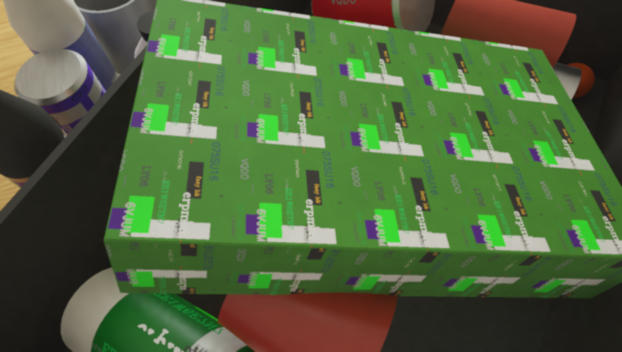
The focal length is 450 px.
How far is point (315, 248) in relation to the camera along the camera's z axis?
20.9cm

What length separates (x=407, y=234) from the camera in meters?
0.22

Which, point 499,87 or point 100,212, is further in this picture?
point 100,212

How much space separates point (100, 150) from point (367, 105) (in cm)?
21.4

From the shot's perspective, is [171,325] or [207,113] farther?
[171,325]

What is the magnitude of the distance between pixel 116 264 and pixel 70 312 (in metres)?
0.17

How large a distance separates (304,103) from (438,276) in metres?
0.12

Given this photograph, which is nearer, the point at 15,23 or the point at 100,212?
the point at 100,212

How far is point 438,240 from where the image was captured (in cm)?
22.6

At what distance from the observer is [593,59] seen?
0.53m

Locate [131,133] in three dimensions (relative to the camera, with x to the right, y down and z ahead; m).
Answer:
(-0.090, -0.021, 0.224)

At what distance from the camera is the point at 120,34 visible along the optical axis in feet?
1.64

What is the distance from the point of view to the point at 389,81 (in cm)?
29.2

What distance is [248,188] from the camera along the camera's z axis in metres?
0.22

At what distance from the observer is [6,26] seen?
60.9 cm

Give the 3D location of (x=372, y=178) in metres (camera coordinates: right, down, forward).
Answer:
(0.033, 0.001, 0.240)

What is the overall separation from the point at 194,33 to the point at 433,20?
1.323 feet
